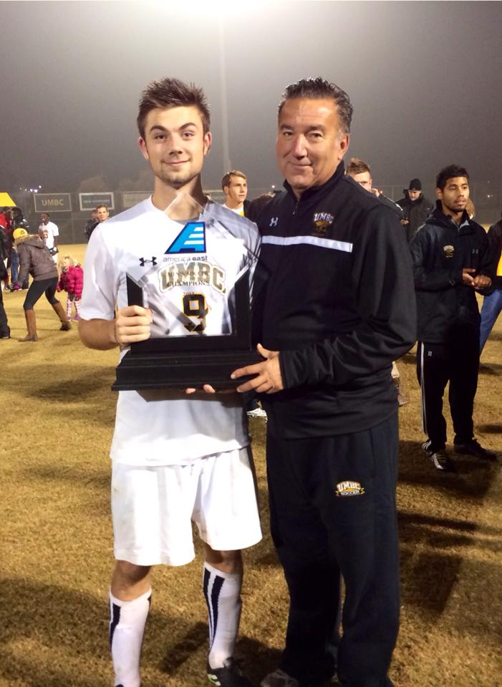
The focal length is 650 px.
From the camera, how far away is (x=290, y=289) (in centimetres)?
207

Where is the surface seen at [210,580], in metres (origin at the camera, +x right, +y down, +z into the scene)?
(-0.15, 0.88, 2.39)

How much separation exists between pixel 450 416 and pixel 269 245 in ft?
13.6

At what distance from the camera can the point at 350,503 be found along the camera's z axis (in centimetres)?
211

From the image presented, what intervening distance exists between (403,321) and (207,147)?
888 millimetres

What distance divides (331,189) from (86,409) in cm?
475

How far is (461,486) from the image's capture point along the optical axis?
4395mm

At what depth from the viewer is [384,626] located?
85.4 inches

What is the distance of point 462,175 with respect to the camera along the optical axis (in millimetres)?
4457

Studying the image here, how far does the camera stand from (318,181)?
209 cm

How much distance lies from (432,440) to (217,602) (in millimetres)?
2784

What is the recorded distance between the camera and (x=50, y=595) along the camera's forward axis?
3184 millimetres

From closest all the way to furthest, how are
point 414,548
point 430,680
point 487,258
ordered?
point 430,680 → point 414,548 → point 487,258

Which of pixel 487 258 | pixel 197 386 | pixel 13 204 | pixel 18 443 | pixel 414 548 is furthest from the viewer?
pixel 13 204

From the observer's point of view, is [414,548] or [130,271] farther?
[414,548]

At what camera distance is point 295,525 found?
7.64ft

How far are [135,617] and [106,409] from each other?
13.8 ft

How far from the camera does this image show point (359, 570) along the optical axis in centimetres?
214

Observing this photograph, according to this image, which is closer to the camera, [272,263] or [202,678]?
[272,263]

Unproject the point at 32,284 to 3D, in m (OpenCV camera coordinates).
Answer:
(-3.32, -0.90, 9.84)

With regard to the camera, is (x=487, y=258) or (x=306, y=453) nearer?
(x=306, y=453)

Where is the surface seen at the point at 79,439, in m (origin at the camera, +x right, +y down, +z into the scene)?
(-1.44, 0.81, 5.46)

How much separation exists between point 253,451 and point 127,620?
9.34 feet
